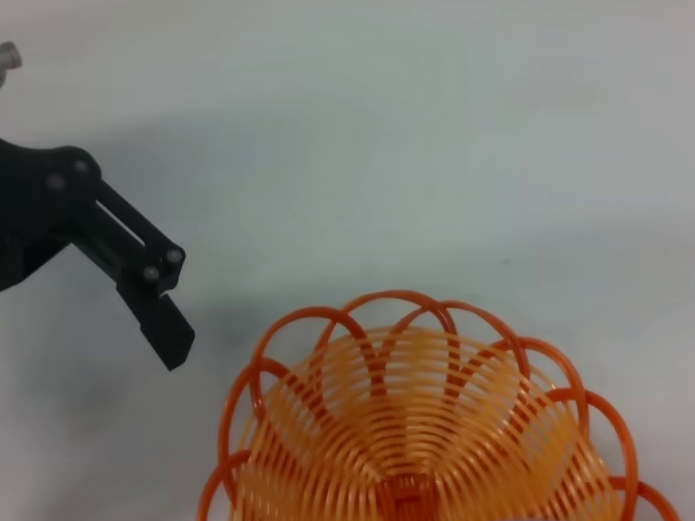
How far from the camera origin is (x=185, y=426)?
0.977 ft

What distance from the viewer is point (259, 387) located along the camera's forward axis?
0.849 feet

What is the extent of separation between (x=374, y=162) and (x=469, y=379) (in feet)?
0.511

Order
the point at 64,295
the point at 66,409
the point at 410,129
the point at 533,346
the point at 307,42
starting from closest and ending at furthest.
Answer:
the point at 533,346, the point at 66,409, the point at 64,295, the point at 410,129, the point at 307,42

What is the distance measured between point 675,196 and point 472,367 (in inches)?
6.13

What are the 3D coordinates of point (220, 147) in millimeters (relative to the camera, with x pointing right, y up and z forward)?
(-65, 58, 415)

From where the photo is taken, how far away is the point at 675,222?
0.358 m

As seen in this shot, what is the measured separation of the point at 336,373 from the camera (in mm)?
277

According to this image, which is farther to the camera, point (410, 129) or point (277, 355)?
point (410, 129)

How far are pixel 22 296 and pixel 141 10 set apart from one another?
0.248 m

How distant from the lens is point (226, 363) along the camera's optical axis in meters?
0.317

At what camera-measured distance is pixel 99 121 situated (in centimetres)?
43.8

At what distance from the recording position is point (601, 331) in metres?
0.318

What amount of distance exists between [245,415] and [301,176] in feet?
0.455

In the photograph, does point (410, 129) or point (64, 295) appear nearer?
point (64, 295)

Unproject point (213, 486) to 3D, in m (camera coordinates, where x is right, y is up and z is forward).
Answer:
(-0.038, -0.064, 0.228)

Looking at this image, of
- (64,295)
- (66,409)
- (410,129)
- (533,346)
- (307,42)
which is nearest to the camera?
(533,346)

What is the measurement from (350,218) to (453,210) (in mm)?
47

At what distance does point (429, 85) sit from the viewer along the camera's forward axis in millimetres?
444

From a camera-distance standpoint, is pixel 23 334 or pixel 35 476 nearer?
pixel 35 476

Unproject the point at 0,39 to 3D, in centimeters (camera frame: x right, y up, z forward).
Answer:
(-21.5, 13.7, 50.5)

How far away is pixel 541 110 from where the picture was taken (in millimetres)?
421
